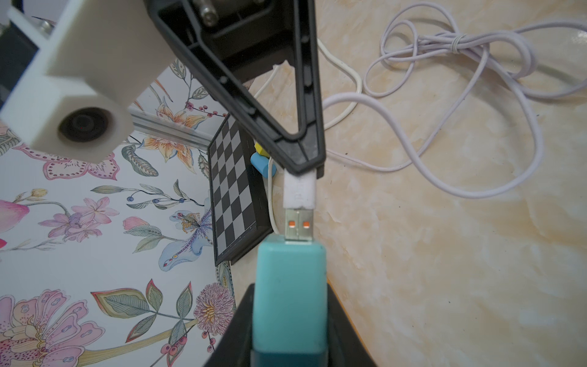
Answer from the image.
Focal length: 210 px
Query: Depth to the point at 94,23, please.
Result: 7.9 cm
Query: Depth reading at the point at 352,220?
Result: 25.5 cm
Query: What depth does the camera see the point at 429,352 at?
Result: 17.8 cm
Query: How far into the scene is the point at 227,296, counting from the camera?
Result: 44.2 cm
